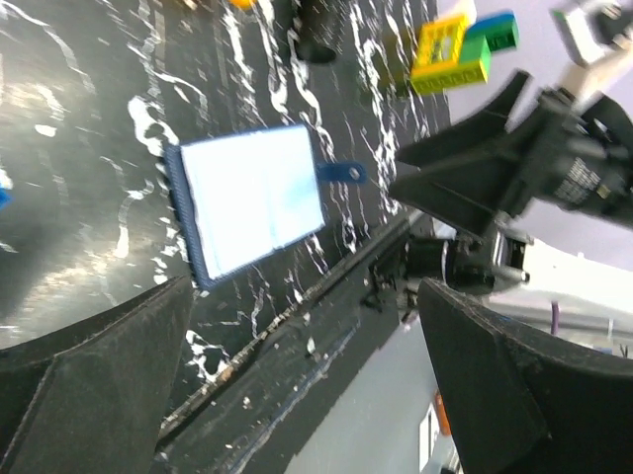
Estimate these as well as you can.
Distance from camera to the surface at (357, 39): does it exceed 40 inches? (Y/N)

N

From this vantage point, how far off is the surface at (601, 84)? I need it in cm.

24.5 centimetres

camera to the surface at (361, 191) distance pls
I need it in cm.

45.5 centimetres

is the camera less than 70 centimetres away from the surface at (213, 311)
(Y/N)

Y

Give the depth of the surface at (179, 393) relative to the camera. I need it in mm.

270 millimetres

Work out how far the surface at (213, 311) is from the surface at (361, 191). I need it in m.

0.239 metres

